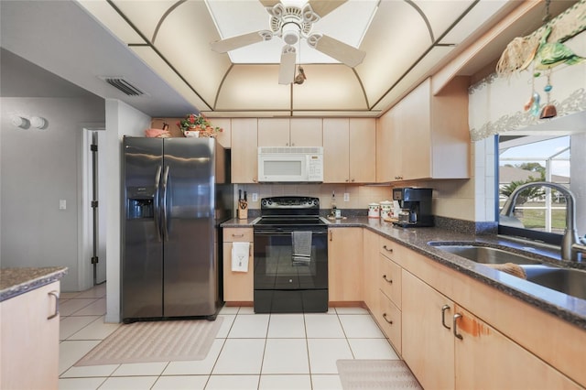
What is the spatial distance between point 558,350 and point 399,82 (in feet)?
6.62

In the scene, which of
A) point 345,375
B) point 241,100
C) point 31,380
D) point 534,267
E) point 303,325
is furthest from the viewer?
point 241,100

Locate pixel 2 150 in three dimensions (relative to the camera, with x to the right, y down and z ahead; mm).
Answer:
(-3677, -562, 2865)

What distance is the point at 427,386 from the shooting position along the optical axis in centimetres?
130

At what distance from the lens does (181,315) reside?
222 centimetres

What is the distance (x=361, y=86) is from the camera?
2.49 m

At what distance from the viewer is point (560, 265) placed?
1.13 meters

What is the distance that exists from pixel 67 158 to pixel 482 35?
441 centimetres

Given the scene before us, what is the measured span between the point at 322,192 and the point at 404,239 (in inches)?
62.5

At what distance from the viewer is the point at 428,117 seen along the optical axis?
1863 mm

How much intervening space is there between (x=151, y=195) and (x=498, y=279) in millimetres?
2539

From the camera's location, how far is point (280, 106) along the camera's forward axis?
2.63m

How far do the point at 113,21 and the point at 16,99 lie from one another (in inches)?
113

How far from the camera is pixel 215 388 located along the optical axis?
146 cm

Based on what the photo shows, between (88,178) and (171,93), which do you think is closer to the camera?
(171,93)

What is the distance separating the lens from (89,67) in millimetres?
1686

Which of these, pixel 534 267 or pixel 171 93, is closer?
pixel 534 267

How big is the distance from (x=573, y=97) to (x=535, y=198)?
2.27ft

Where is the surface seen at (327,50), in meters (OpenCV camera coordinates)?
(0.22, -0.91, 1.43)

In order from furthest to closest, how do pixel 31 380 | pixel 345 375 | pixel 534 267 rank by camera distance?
pixel 345 375
pixel 534 267
pixel 31 380

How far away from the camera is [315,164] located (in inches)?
105

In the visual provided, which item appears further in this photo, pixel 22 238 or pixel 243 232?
pixel 22 238

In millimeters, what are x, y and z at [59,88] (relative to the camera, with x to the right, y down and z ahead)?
(-2723, -1246, 2646)
